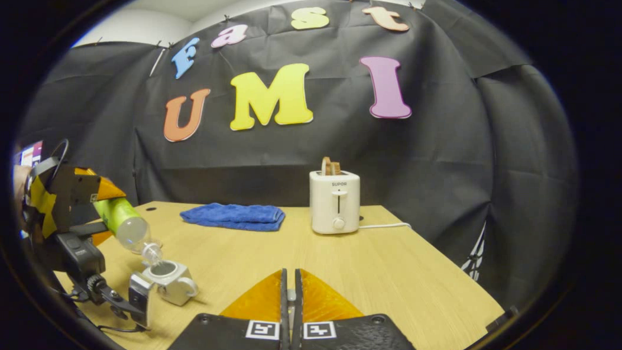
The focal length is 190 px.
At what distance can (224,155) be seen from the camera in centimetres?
75.5

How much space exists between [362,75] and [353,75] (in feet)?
0.123

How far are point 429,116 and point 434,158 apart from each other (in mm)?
184

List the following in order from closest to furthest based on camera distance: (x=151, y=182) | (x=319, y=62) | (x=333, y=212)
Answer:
(x=333, y=212), (x=319, y=62), (x=151, y=182)

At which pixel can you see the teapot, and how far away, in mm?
[168, 278], 152 mm

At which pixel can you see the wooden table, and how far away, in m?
(386, 266), 0.296 m

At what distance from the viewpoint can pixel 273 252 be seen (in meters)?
0.373

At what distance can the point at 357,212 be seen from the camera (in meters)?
0.474

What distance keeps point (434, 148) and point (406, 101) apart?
224 millimetres

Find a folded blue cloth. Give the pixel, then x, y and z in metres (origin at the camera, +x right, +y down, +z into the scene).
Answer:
(233, 216), at (-0.244, 0.148, 0.550)

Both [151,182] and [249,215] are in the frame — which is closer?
[249,215]

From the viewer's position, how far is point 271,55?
706 mm

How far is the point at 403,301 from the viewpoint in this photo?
18.5 cm

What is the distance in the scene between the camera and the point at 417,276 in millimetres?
243

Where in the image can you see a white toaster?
[334,201]

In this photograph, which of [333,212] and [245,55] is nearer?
[333,212]

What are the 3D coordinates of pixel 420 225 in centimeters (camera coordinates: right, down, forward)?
(44.6, 21.9, 64.7)

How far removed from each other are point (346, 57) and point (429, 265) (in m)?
0.847

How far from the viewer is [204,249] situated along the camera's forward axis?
35.6cm

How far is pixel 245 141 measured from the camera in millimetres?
744

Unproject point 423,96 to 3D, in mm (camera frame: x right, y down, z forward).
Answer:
(449, -356, 587)
